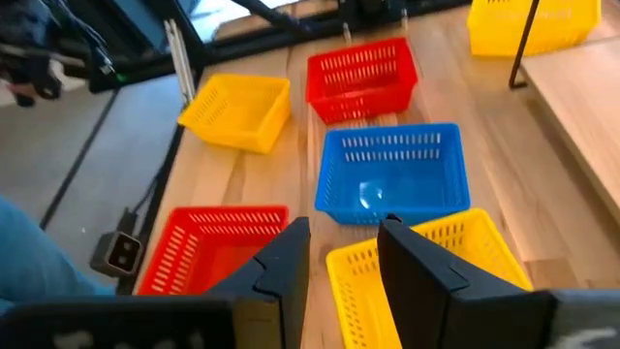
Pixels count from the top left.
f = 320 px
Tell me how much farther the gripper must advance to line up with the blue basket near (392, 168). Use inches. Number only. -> 11.1
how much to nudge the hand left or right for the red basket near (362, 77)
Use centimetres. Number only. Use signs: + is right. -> 6.5
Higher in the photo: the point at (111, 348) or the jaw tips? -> the jaw tips
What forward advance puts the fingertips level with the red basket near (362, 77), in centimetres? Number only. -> 43.9
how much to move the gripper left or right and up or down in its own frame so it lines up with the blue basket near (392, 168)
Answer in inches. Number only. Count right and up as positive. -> (3.4, -3.0)
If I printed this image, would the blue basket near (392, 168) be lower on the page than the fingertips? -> no
